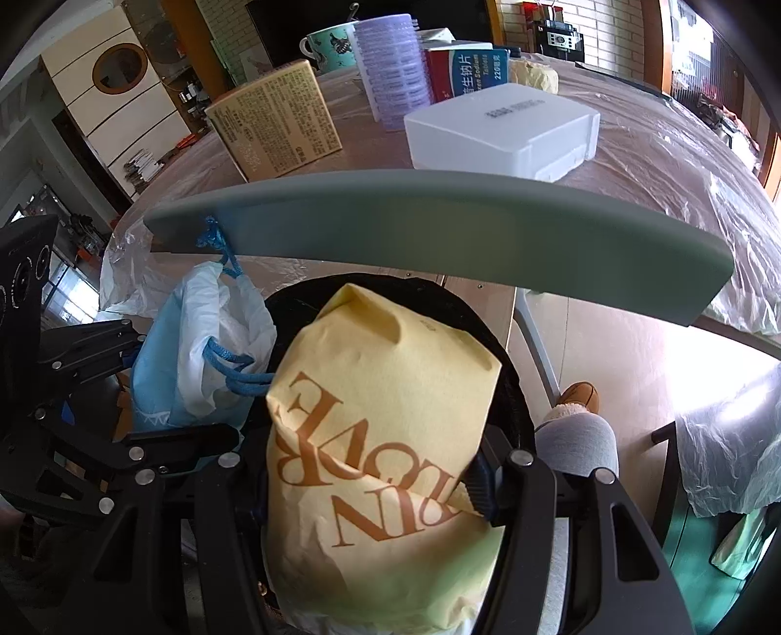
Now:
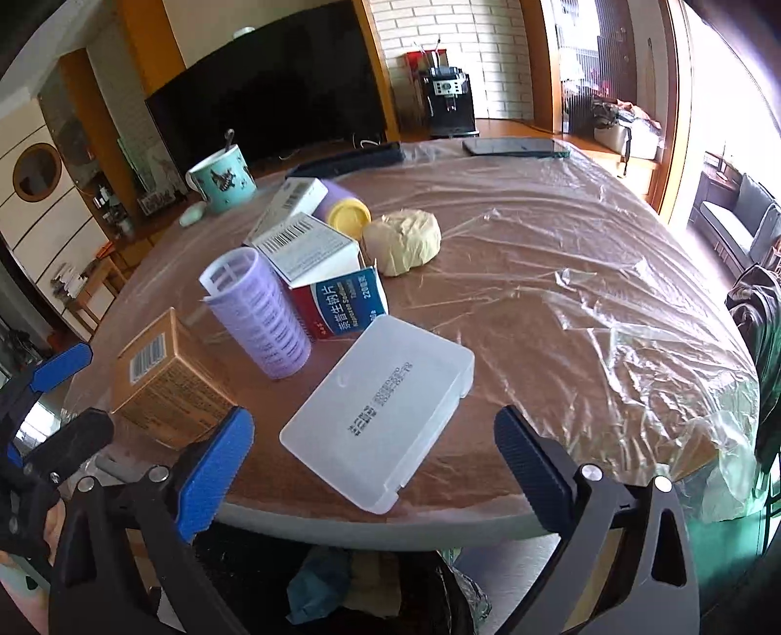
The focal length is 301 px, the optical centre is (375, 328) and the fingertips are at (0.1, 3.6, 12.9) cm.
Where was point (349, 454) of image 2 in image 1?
[483, 125]
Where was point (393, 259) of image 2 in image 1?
[518, 80]
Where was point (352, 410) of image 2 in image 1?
[487, 109]
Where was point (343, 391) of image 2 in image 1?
[477, 102]
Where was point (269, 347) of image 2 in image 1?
[398, 85]
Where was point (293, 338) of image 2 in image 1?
[421, 90]
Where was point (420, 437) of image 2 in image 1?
[555, 131]
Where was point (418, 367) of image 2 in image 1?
[550, 104]
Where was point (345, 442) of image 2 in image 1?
[482, 119]
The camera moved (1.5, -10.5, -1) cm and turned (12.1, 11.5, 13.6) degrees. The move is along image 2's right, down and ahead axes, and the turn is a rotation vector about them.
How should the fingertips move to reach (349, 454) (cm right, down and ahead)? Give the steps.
In image 1: (483, 125)
Lens distortion: too large to triangulate
Estimated depth: about 10.9 cm
Right of the camera: about -1.0 cm
Down from the camera: about 4.9 cm
From the fingertips = (right, down, depth) - fingertips = (-1.0, 4.9, 10.9) - (0.1, 3.6, 12.9) = (-1.1, 1.3, -2.0) cm
Is that point where the fingertips would close? yes
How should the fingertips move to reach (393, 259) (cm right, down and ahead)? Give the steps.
In image 1: (518, 80)
Lens distortion: too large to triangulate
Estimated depth: about 19.0 cm
Right of the camera = (x - centre x) * depth / focal length = (393 - 375) * 19.0 / 301 = 1.1 cm
Down from the camera = (y - centre y) * depth / focal length = (259 - 328) * 19.0 / 301 = -4.4 cm
From the fingertips = (right, down, depth) - fingertips = (1.1, -4.4, 19.0) - (0.1, 3.6, 12.9) = (1.0, -8.0, 6.1) cm
Is that point where the fingertips would close? no
